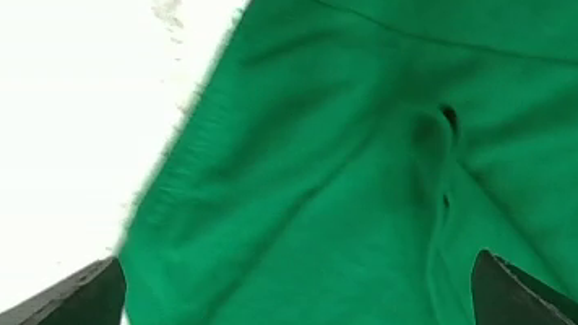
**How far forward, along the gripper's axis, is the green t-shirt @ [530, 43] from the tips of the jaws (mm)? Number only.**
72

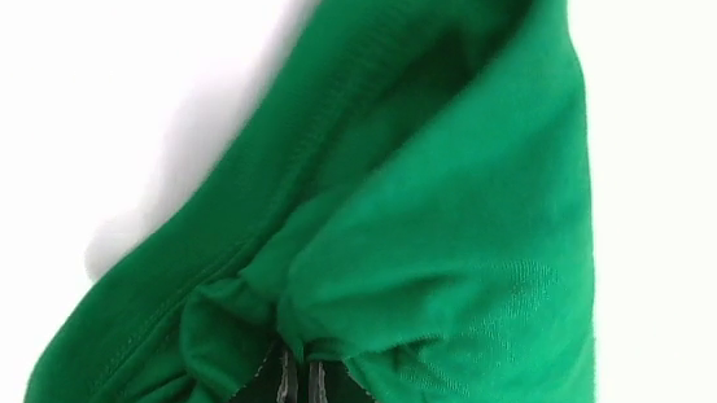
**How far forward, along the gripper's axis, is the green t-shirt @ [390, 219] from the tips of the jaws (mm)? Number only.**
10

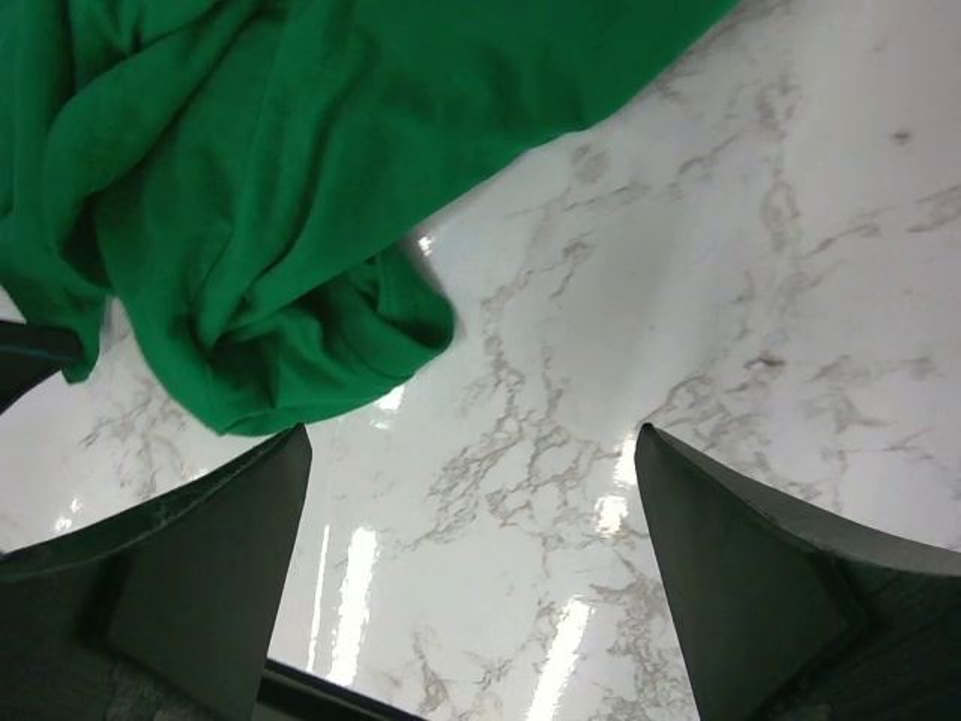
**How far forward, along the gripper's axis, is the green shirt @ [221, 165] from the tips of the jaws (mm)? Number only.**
104

